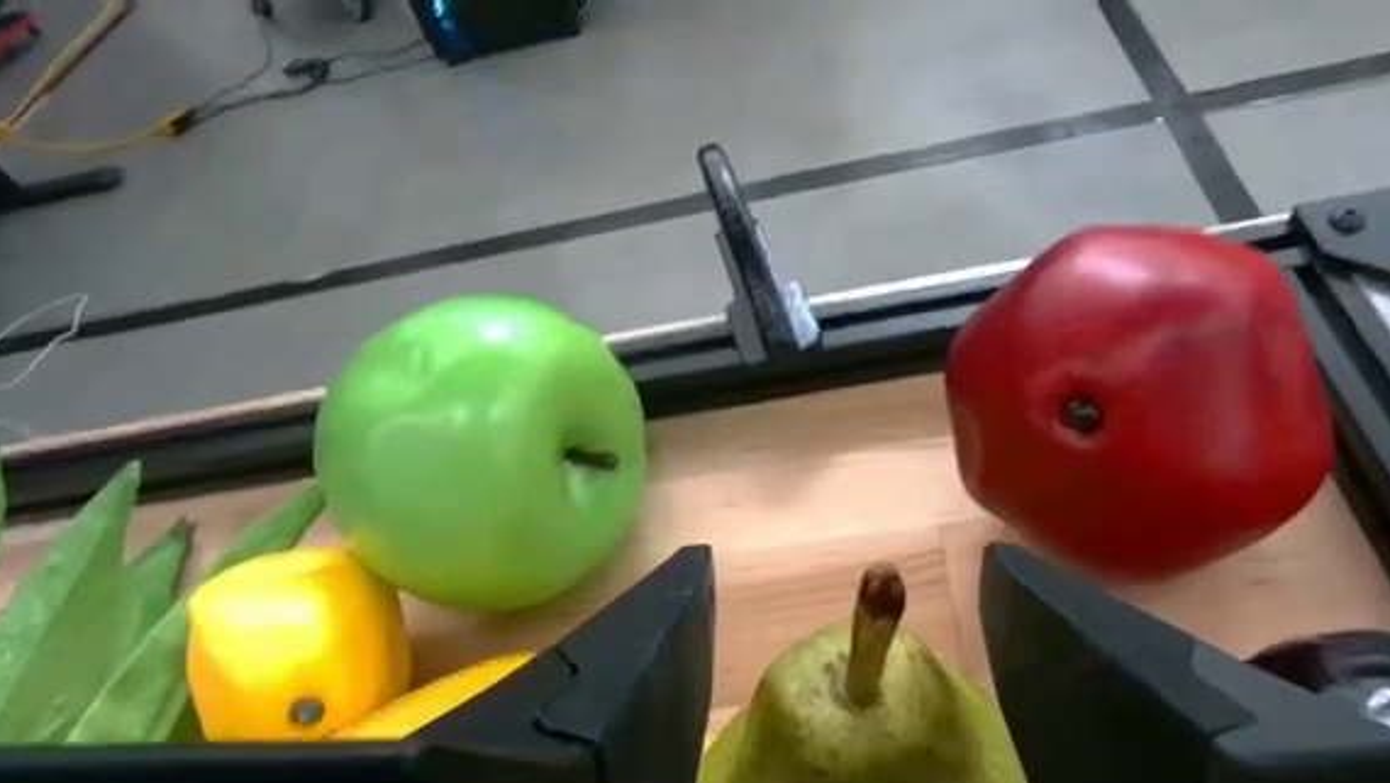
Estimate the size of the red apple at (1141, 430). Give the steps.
Real span: about 7.4 cm
Opposite edges: (1088, 231), (1180, 572)
Apparent span = sqrt((1180 - 1088)^2 + (572 - 231)^2) = 353 px
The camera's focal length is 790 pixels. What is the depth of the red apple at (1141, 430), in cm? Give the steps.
Distance = focal length * real span / apparent span = 790 * 7.4 / 353 = 16.6 cm
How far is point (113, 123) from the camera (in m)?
2.65
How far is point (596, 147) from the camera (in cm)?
202.9
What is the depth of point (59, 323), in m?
1.97
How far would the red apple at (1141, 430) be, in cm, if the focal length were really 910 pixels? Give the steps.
Distance = focal length * real span / apparent span = 910 * 7.4 / 353 = 19.1 cm
